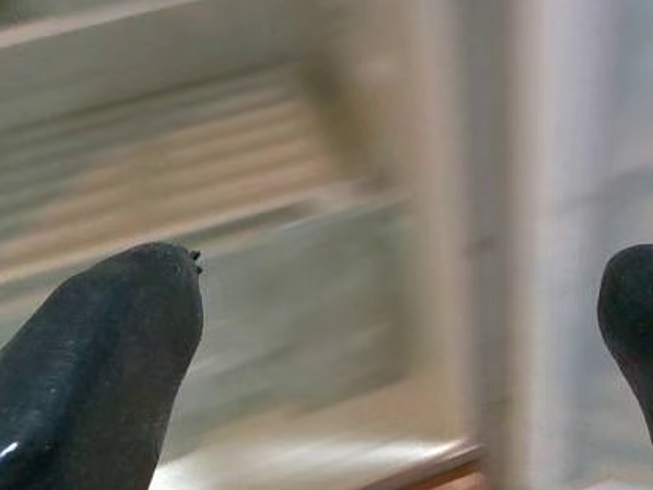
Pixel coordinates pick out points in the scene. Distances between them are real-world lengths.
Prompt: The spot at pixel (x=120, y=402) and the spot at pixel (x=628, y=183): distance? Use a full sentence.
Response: Measured in 3D, the distance from the spot at pixel (x=120, y=402) to the spot at pixel (x=628, y=183) is 22.2 cm.

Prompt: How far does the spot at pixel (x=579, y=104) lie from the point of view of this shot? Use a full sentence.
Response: Seen from the camera, the spot at pixel (x=579, y=104) lies at a depth of 22.6 cm.

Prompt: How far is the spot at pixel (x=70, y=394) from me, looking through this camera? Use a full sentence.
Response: The estimated depth of the spot at pixel (x=70, y=394) from the camera is 6.4 cm.

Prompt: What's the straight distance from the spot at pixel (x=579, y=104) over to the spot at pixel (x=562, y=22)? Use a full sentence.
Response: The spot at pixel (x=579, y=104) and the spot at pixel (x=562, y=22) are 3.4 cm apart.

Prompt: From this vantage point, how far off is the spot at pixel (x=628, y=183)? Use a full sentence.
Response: The spot at pixel (x=628, y=183) appears at a camera distance of 24.1 cm.

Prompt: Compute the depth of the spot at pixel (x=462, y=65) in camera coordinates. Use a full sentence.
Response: Along the camera's viewing axis, the spot at pixel (x=462, y=65) is 32.3 cm out.

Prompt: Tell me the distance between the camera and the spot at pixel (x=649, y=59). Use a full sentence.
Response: In camera coordinates, the spot at pixel (x=649, y=59) has a depth of 24.7 cm.

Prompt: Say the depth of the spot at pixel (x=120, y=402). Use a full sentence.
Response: Measured from the camera, the spot at pixel (x=120, y=402) is 7.3 cm away.

